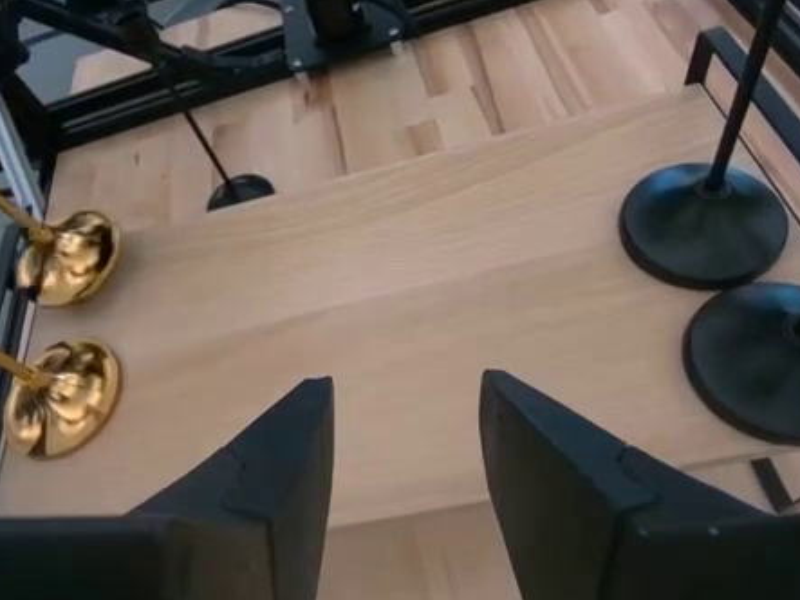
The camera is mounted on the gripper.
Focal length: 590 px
**Question:** How far must the arm move sideways so the gripper is aligned with the black holder at x=705, y=230? Roughly is fine. Write numbers in words.
**Answer:** right: fourteen centimetres

**Question:** find the forward offset of the black holder at x=705, y=230 from the fingertips along the approach axis
Roughly is fine. Write numbers in words.
**Answer:** sixteen centimetres

**Question:** From the wrist camera view, how far is the brass holder at x=65, y=385 from the fingertips? Roughly is fine. Write numbers in words.
**Answer:** twenty-five centimetres

